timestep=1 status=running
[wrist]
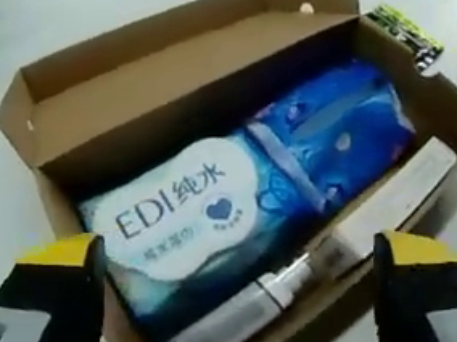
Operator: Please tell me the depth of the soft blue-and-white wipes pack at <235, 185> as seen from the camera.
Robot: 8.4 inches
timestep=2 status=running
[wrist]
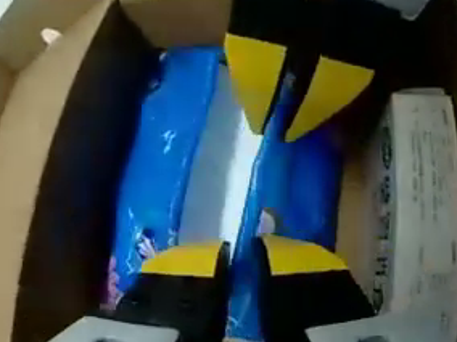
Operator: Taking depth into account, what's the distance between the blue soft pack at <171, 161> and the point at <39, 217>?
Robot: 2.3 inches
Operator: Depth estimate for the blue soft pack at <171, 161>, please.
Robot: 5.5 inches
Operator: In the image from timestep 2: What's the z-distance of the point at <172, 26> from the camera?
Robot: 5.8 inches
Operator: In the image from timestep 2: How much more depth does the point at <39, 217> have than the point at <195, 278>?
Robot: 0.8 inches
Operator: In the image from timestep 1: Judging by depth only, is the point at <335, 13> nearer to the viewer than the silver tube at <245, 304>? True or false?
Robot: false
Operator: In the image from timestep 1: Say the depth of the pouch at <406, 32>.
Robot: 15.3 inches
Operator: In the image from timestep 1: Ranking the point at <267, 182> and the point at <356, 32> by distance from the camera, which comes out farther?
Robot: the point at <356, 32>
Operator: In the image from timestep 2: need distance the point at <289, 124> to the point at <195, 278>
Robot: 2.8 inches
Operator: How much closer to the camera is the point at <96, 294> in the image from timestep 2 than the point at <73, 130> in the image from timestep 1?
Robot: 3.4 inches
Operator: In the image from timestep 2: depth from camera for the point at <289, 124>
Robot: 5.2 inches
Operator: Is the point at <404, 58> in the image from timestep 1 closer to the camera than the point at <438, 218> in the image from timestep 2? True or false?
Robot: false
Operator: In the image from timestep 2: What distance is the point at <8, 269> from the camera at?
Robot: 4.3 inches
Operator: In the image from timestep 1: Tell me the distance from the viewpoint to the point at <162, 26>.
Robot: 13.3 inches
